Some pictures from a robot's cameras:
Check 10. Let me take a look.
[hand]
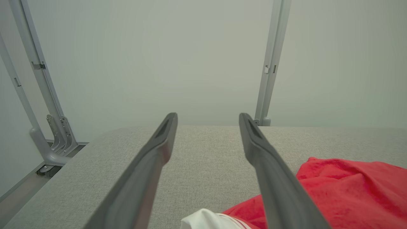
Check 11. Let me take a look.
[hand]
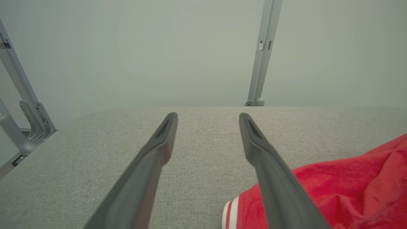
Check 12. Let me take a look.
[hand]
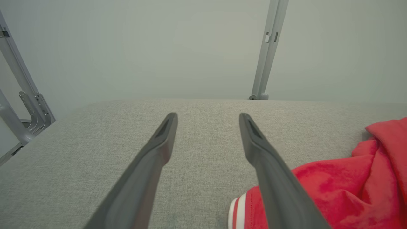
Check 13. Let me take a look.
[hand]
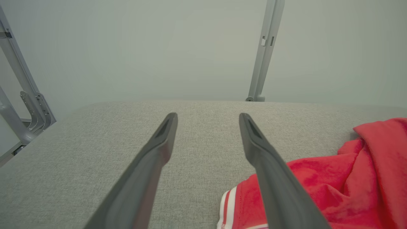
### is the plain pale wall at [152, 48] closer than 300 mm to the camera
No

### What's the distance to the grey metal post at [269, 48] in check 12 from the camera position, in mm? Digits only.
613

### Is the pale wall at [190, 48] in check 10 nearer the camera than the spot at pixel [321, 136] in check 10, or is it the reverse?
spot at pixel [321, 136] in check 10

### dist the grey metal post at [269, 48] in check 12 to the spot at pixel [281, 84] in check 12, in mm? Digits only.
185

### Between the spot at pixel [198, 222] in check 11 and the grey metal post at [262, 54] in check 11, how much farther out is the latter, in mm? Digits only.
465

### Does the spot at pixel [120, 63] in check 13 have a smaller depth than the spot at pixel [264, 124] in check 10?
Yes

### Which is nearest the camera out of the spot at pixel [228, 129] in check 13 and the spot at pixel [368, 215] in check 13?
spot at pixel [368, 215] in check 13

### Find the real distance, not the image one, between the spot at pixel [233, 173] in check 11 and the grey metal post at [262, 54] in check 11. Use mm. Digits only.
561

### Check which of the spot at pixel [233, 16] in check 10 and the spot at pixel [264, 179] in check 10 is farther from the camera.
spot at pixel [233, 16] in check 10

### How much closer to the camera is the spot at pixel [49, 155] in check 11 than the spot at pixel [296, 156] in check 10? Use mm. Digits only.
72

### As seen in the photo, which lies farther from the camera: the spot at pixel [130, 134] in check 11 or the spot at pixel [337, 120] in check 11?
spot at pixel [337, 120] in check 11

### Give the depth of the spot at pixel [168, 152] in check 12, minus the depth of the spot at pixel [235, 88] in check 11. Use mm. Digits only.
-613

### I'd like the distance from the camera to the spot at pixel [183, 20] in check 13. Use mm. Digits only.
561

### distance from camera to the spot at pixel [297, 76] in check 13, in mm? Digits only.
692

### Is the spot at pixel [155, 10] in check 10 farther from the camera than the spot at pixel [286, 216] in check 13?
Yes

